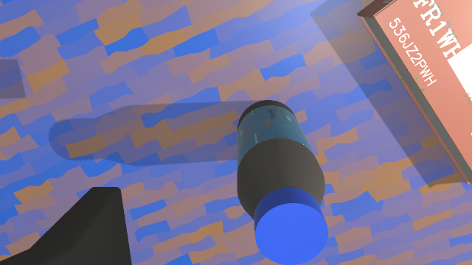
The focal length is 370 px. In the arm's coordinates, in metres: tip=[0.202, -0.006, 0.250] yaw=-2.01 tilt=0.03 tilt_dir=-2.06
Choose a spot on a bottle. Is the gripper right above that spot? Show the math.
Bottle: at (280, 184)
Where the gripper would land: (261, 73)
Offset right in the image ~ 0.002 m
Offset up in the image ~ -0.028 m
Image right, in the arm's axes = (cos(yaw), sin(yaw)) = (cos(-2.01), sin(-2.01)) = (-0.425, -0.905)
Image up, in the arm's axes = (-sin(yaw), cos(yaw)) = (0.905, -0.425)
Move = offset right * image right + offset up * image up = 0.002 * (-0.425, -0.905) + (-0.028) * (0.905, -0.425) = (-0.026, 0.010) m
New position = tip + move = (0.202, -0.006) + (-0.026, 0.010) = (0.176, 0.004) m
Length of the move = sqrt((-0.026)**2 + 0.010**2) = 0.028 m
Lined up (within 0.02 m)? 0.028 >= 0.02, so no
